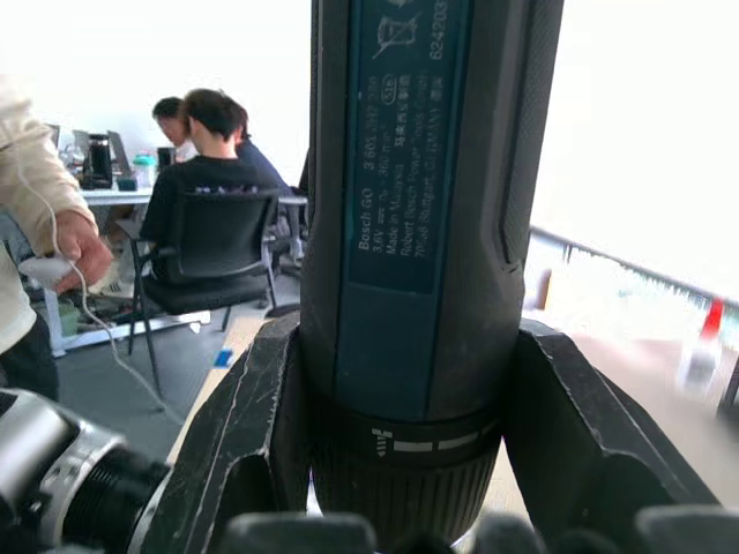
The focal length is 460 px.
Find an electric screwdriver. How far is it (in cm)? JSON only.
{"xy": [432, 100], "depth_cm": 5.8}
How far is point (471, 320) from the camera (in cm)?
6.6
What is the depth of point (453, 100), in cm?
5.8
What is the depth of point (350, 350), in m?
0.071
